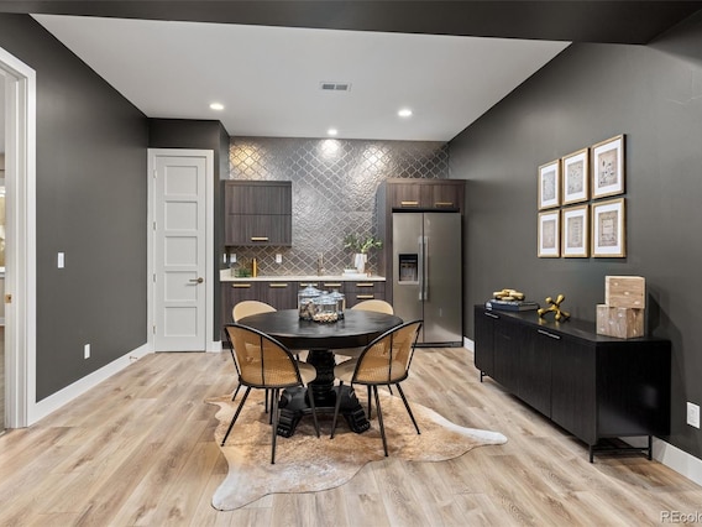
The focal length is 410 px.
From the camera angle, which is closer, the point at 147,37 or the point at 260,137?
the point at 147,37

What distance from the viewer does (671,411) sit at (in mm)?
2411

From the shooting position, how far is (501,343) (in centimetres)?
350

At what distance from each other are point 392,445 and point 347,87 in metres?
3.28

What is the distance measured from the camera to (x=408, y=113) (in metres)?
4.83

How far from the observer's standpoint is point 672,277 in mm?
2399

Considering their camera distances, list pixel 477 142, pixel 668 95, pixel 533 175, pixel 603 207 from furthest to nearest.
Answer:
1. pixel 477 142
2. pixel 533 175
3. pixel 603 207
4. pixel 668 95

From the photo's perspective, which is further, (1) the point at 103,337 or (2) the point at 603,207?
(1) the point at 103,337

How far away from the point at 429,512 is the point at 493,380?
2.18 m

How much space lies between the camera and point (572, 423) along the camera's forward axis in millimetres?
2569

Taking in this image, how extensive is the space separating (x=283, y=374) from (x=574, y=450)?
1905mm

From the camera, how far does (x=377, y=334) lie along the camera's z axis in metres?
2.61

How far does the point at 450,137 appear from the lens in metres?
5.94

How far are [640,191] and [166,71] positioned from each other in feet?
12.9

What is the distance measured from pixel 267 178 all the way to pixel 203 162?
3.22 ft

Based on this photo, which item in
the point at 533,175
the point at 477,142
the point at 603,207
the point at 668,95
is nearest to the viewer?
the point at 668,95

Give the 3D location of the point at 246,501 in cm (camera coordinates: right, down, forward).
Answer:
(-52, 118, 201)

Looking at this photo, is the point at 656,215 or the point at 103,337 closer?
the point at 656,215

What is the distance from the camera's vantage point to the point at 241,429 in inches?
112

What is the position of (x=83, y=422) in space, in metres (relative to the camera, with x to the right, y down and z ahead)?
(-1.96, 1.16, 2.95)

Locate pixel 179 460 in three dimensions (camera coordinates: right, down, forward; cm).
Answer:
(-103, 118, 242)

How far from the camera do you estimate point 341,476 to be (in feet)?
7.35

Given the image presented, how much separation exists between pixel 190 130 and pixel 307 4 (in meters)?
3.46
